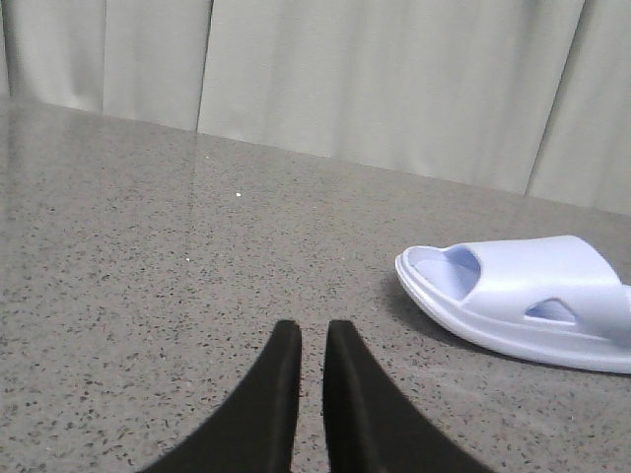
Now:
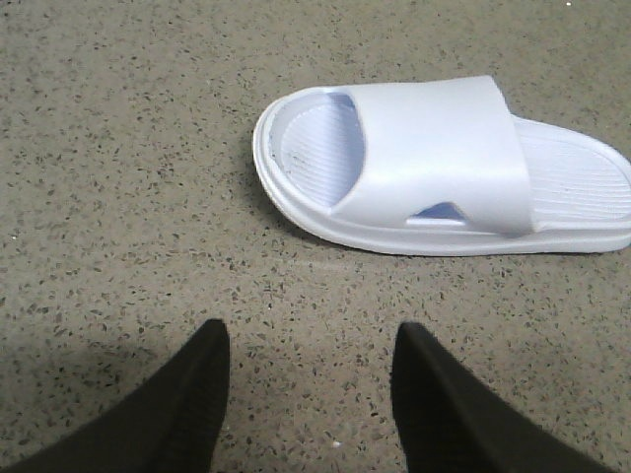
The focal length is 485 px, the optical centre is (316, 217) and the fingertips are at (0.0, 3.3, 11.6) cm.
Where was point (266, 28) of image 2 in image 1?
[390, 233]
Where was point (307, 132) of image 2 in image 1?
[432, 269]
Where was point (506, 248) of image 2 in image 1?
[622, 364]
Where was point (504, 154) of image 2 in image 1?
[596, 272]
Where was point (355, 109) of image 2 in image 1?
[468, 251]
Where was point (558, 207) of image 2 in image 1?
out of view
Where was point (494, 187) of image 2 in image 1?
[593, 290]
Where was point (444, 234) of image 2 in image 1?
[560, 335]
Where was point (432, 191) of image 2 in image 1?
[540, 289]
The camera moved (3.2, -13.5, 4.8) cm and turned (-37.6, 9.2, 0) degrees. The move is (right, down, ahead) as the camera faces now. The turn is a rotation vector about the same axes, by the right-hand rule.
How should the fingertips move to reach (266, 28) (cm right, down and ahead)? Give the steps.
In image 1: (390, 233)
Lens distortion: small
Corrected for the turn = (390, 233) rotated by (37.6, -9.2, 0) degrees = (316, -130)
Shift in y = -130 − 28 = -158 px
Pixels from centre = -130 − 217 = -347 px
Depth = (focal length × move down − pixels from centre × move ahead) / shift = (485 × (-13.5) − (-347) × 4.8) / (-158) = (-6547.5 − (-1665.6)) / (-158) = -4881.9 / (-158) = 30.9 cm
Right of the camera = (x − centre x) × depth / focal length = (266 − 316) × 30.9 / 485 = -3.2 cm
Down from the camera = (y − centre y) × depth / focal length = (28 − 217) × 30.9 / 485 = -12.0 cm
Offset = (right, down, depth) − fingertips = (-3.2, -12.0, 30.9) − (0.0, 3.3, 11.6) = (-3.2, -15.3, 19.3) cm
Between the fingers? no
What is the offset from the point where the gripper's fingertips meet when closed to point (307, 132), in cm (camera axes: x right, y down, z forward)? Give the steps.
In image 1: (432, 269)
Lens distortion: small
Corrected for the turn = (432, 269) rotated by (37.6, -9.2, 0) degrees = (361, -77)
Shift in y = -77 − 132 = -209 px
Pixels from centre = -77 − 217 = -294 px
Depth = (focal length × move down − pixels from centre × move ahead) / shift = (485 × (-13.5) − (-294) × 4.8) / (-209) = (-6547.5 − (-1411.2)) / (-209) = -5136.3 / (-209) = 24.6 cm
Right of the camera = (x − centre x) × depth / focal length = (307 − 316) × 24.6 / 485 = -0.5 cm
Down from the camera = (y − centre y) × depth / focal length = (132 − 217) × 24.6 / 485 = -4.3 cm
Offset = (right, down, depth) − fingertips = (-0.5, -4.3, 24.6) − (0.0, 3.3, 11.6) = (-0.5, -7.6, 13.0) cm
Between the fingers? no
